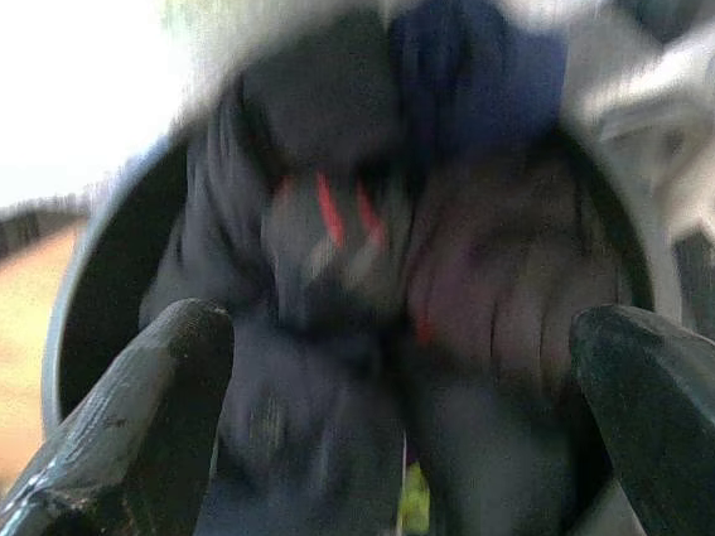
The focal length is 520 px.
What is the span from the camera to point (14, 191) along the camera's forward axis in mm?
267

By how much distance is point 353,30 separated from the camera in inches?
8.70

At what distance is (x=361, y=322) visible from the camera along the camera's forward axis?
0.22m

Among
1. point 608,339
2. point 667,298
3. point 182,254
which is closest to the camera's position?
point 608,339

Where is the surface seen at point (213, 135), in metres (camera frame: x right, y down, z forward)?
(-0.072, -0.066, 0.256)

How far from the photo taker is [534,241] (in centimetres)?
19.9

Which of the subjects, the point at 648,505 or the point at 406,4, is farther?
the point at 406,4

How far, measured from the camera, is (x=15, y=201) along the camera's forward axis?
278mm

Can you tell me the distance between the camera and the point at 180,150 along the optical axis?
0.27 m

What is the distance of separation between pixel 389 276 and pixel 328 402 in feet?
0.22

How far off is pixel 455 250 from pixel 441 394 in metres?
0.06

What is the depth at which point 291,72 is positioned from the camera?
0.734 feet

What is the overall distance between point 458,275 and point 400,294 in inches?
1.05

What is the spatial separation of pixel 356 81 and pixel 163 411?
0.594 ft

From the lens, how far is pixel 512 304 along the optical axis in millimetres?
189

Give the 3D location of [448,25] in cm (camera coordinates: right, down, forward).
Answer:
(3.7, -9.8, 20.9)

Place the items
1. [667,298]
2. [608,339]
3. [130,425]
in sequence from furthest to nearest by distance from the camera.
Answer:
[667,298]
[608,339]
[130,425]

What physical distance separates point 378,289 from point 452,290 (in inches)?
1.25

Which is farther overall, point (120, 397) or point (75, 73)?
point (75, 73)

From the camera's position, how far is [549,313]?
0.18m

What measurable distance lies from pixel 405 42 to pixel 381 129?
0.04 meters

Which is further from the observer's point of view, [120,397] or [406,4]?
[406,4]

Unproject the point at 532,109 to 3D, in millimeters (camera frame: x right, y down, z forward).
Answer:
(75, -68, 219)
